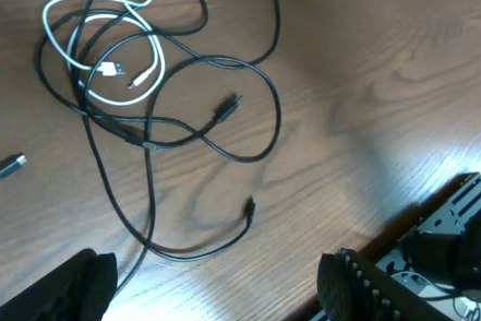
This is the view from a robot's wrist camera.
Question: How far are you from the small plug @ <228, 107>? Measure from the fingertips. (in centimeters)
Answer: 34.7 centimeters

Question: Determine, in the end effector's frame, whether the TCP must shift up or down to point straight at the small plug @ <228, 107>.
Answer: down

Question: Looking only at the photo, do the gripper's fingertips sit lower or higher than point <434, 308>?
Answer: higher

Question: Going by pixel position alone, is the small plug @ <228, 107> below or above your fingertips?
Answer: above

